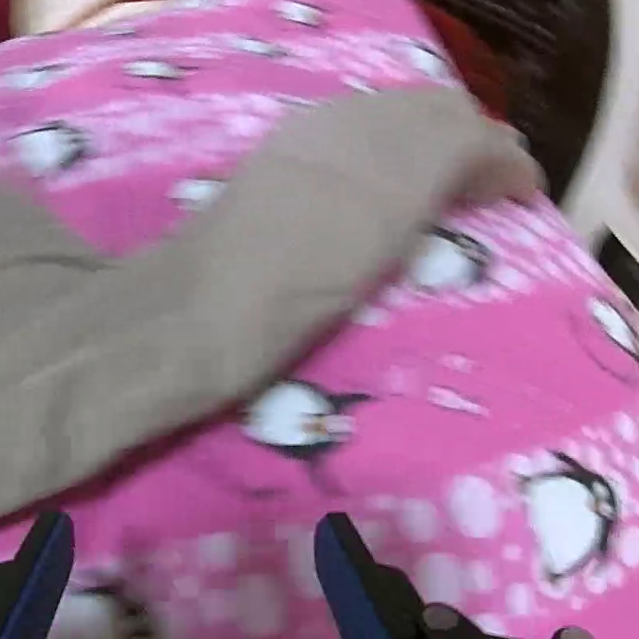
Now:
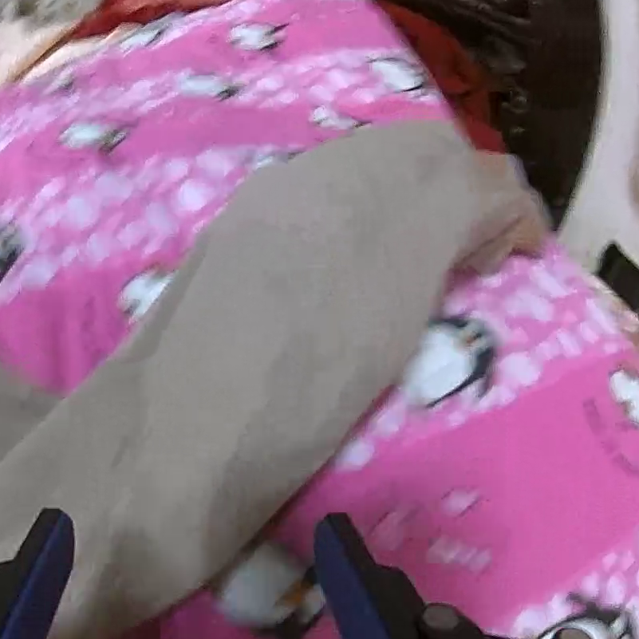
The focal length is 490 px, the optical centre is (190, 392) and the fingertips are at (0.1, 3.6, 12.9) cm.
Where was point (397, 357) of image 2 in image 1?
[407, 253]
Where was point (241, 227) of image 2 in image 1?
[283, 152]
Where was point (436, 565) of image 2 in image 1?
[435, 404]
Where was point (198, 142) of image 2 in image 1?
[249, 87]
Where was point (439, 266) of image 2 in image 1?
[445, 192]
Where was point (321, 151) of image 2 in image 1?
[354, 104]
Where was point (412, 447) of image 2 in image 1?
[418, 320]
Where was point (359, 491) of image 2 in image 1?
[371, 344]
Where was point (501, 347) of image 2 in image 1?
[496, 260]
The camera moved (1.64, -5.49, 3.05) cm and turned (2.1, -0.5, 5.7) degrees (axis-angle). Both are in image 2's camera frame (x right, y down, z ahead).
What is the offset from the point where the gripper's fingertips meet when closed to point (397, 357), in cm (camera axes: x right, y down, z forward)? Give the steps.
Same point in image 1: (407, 253)
Lens distortion: too large to triangulate
Depth ~ 14.9 cm
Right of the camera ~ 6.8 cm
Down from the camera ~ -1.1 cm
Offset = (right, down, depth) - fingertips = (6.8, -1.1, 14.9) - (0.1, 3.6, 12.9) = (6.7, -4.7, 2.0) cm
Is that point where the fingertips would close? no
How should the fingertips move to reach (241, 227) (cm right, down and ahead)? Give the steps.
Same point in image 1: (283, 152)
Lens distortion: too large to triangulate
Depth ~ 19.7 cm
Right of the camera ~ 2.2 cm
Down from the camera ~ -6.9 cm
Offset = (right, down, depth) - fingertips = (2.2, -6.9, 19.7) - (0.1, 3.6, 12.9) = (2.1, -10.5, 6.8) cm
Is that point where the fingertips would close? no
